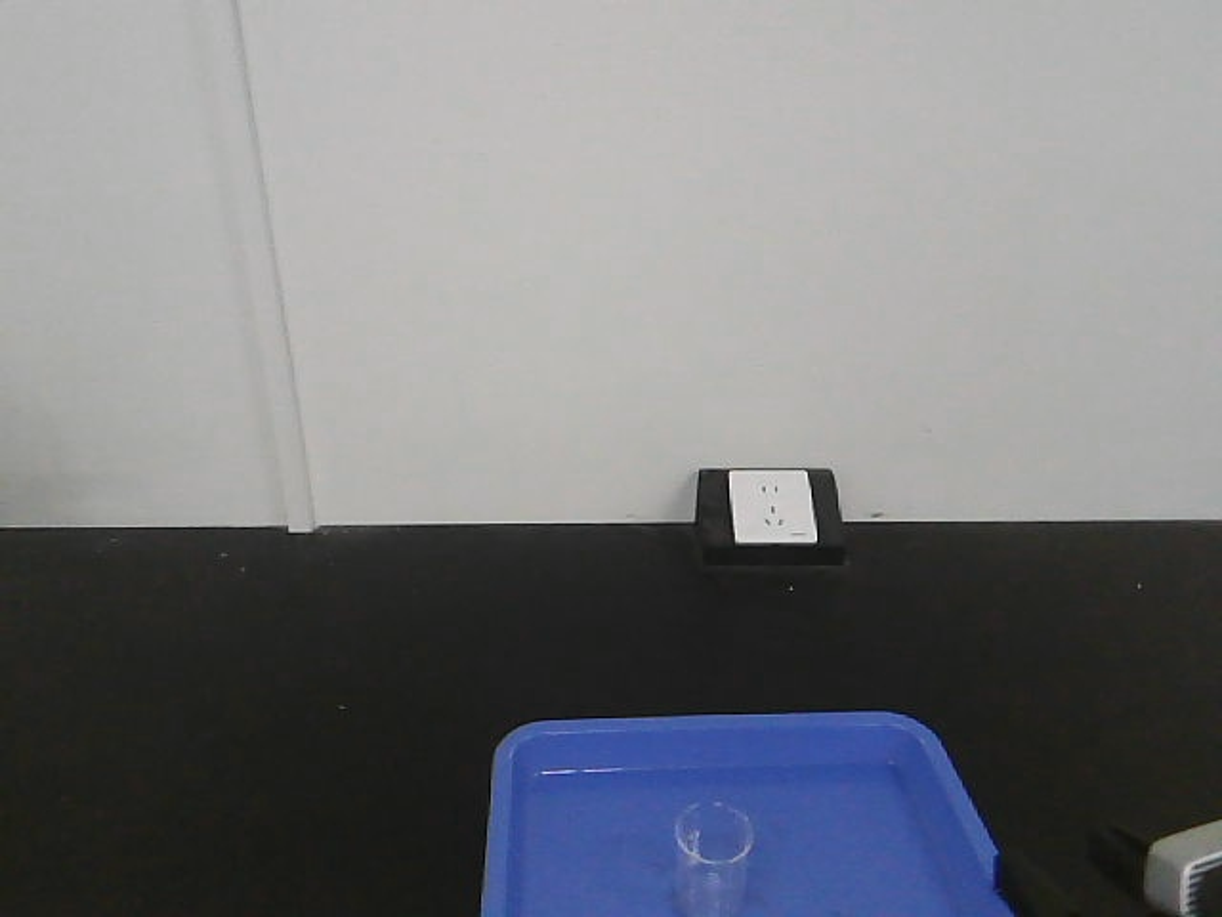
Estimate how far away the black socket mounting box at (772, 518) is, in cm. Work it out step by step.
True size ≈ 11.0 cm
Endpoints: (772, 469), (772, 568)
Apparent size = 568 − 469 = 99 px
Focal length ≈ 940 px
Depth = focal length × true size / apparent size = 940 × 11.0 / 99 = 104.4 cm
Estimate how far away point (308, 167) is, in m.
0.892
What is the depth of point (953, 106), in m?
0.880
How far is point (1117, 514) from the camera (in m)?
1.057
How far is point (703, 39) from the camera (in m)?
0.850
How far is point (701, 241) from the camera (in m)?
0.921
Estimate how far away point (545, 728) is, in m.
0.715
